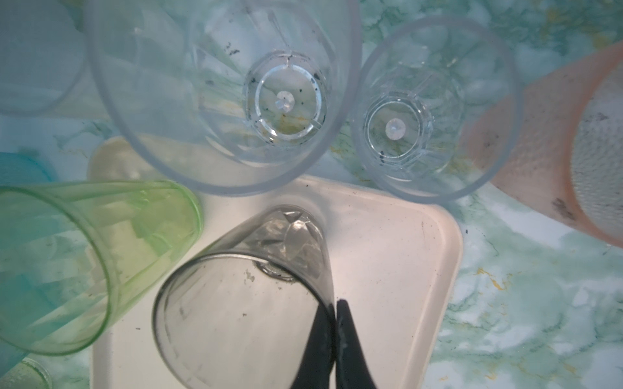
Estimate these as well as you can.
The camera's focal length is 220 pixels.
| the surface at column 161, row 204 camera range | 12.8 centimeters |
| the surface at column 131, row 362 distance from viewpoint | 19.5 centimeters |
| the surface at column 268, row 108 depth from viewpoint | 15.2 centimeters |
| est. distance the surface at column 559, row 343 to the surface at column 538, row 57 | 20.8 centimeters |
| d(the surface at column 161, row 204, the surface at column 268, row 108) | 8.7 centimeters |
| the surface at column 538, row 57 depth (from camera) | 14.0 centimeters |
| estimated depth of the surface at column 559, row 343 | 17.6 centimeters |
